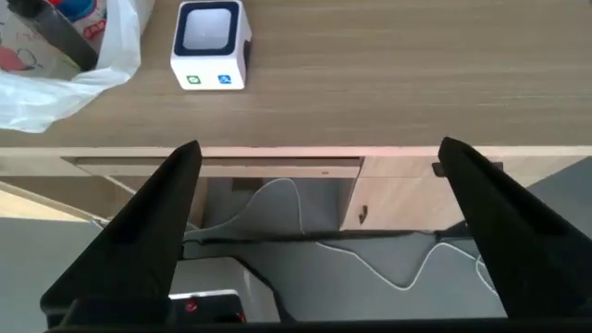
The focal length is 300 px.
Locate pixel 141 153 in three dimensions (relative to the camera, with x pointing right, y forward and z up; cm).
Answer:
(-22.0, 42.9, 1.7)

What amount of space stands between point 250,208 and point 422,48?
82.0 centimetres

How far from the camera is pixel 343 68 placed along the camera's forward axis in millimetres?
457

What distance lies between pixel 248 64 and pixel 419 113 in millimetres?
263

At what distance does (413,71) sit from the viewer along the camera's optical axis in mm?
449

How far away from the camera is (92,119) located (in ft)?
1.463

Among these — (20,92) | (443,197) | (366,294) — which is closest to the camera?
(20,92)

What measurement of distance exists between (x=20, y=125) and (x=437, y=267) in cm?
113.0

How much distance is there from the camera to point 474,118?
413 mm

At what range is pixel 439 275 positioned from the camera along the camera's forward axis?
1.021 meters

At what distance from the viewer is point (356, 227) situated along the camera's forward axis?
0.911 metres

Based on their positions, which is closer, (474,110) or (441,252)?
(474,110)

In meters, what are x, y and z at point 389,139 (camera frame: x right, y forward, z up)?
(0.125, 0.405, 0.034)

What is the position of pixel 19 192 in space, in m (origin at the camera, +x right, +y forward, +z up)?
(-0.704, 0.765, -0.072)

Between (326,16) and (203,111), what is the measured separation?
0.261 m

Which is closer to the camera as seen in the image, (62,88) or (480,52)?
(62,88)

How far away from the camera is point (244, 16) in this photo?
44.1 centimetres

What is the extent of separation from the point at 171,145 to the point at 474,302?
106.3cm

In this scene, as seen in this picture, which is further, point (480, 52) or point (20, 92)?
point (480, 52)

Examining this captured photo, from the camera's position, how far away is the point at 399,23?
1.608 ft

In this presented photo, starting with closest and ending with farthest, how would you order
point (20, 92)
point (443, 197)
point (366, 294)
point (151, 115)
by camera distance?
point (20, 92), point (151, 115), point (443, 197), point (366, 294)

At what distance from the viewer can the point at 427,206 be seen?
723 millimetres

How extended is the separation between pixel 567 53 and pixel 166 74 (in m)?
0.609
